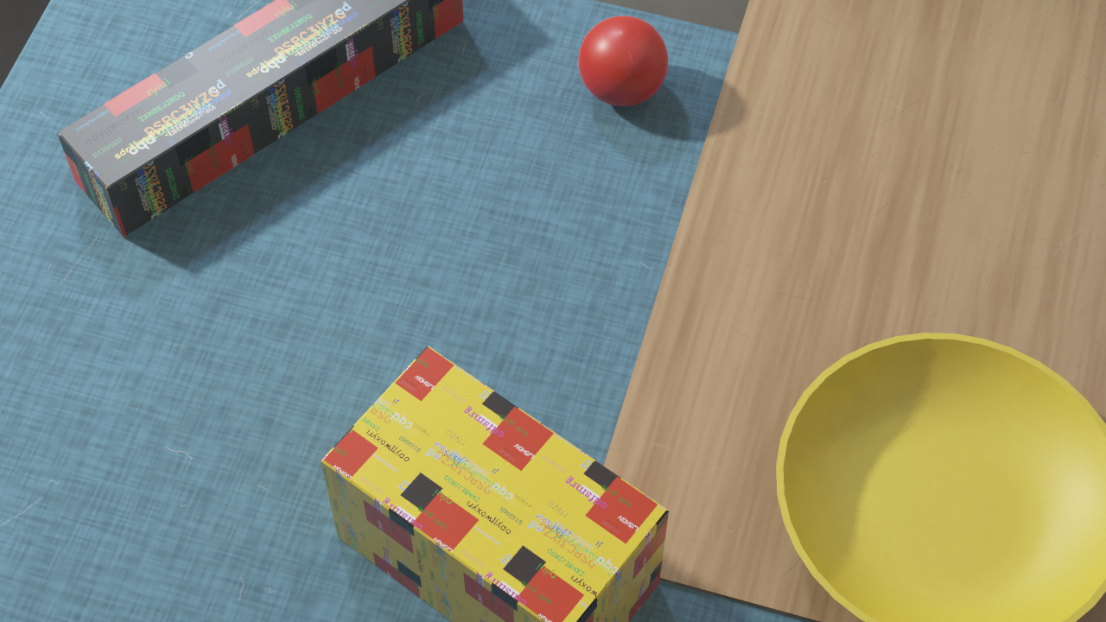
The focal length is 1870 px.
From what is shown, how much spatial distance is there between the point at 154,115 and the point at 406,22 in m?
0.132

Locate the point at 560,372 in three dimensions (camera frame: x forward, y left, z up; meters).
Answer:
(0.834, -0.003, -0.028)

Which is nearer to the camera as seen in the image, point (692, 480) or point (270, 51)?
point (692, 480)

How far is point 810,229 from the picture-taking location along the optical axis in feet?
2.859

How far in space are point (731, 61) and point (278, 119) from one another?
0.734ft

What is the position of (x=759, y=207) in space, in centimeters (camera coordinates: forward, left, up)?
(87.8, -9.7, 4.9)

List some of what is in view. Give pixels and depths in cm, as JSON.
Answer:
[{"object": "bowl", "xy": [947, 485], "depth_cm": 79.9}, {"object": "ball", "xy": [623, 60], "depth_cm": 87.7}]

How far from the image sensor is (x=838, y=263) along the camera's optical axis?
0.862 metres

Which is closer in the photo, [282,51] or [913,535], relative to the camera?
[913,535]

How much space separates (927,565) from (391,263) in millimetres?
277

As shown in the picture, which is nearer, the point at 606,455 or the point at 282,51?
the point at 606,455

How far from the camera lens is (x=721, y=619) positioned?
2.538 ft

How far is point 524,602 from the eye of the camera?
698mm

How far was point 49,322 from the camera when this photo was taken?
2.777 feet

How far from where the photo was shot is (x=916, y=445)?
80.9cm

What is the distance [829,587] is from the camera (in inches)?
29.48

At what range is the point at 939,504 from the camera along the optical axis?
794mm

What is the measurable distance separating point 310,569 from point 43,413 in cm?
14.3
